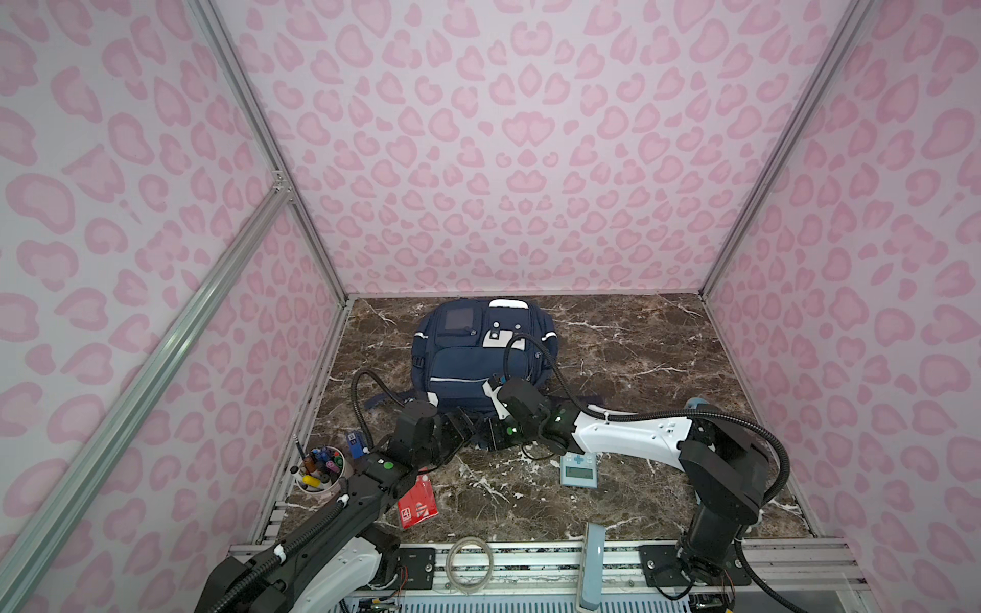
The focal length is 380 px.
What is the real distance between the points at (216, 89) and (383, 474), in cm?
80.6
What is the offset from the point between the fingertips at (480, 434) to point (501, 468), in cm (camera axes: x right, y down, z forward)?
4.8, 8.9, 4.0
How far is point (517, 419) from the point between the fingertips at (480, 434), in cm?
18.4
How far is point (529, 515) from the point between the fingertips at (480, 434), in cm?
19.7
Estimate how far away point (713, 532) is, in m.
0.568
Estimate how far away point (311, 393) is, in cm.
105.8
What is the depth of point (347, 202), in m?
1.023
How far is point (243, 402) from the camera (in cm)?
83.1
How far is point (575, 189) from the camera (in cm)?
100.2
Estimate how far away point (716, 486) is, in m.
0.455
